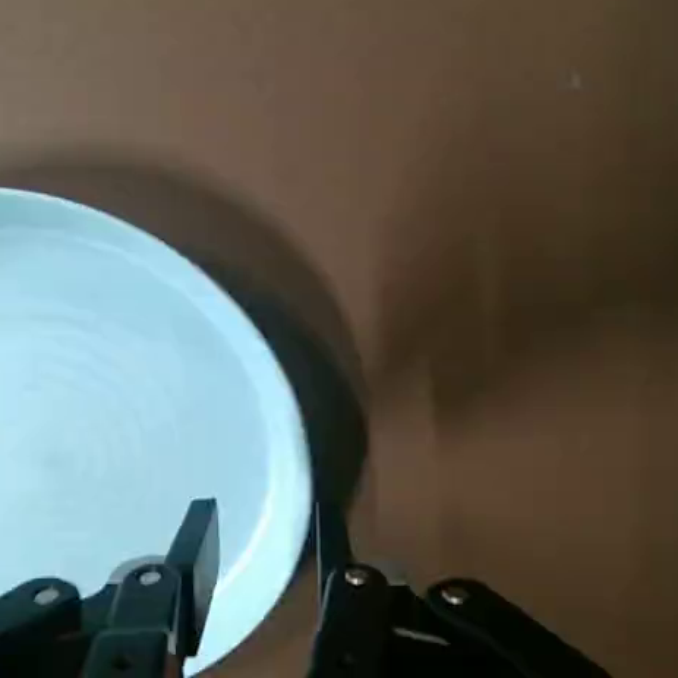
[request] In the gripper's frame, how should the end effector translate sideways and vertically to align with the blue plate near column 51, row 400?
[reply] 8 cm left, 3 cm up.
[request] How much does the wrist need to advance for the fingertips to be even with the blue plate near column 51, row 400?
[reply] Around 4 cm.
